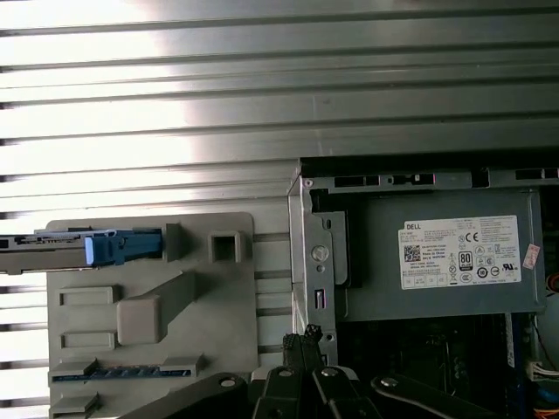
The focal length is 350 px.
**Quick one: depth of the point at x=361, y=21? Tell me briefly.**
Estimated at 14.9 in.

**Depth reading at the disk at x=114, y=247? Tell me briefly.**
Maybe 9.0 in.

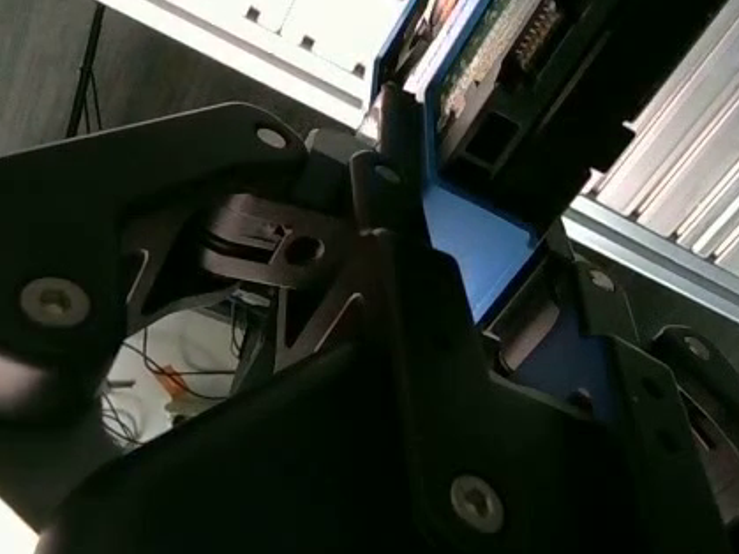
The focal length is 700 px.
**Quick one: depth of the point at x=401, y=274? Tell me briefly.**
Estimated at 3.6 in.

**Depth reading at the point at x=457, y=221? Tell me briefly.**
Maybe 5.0 in.

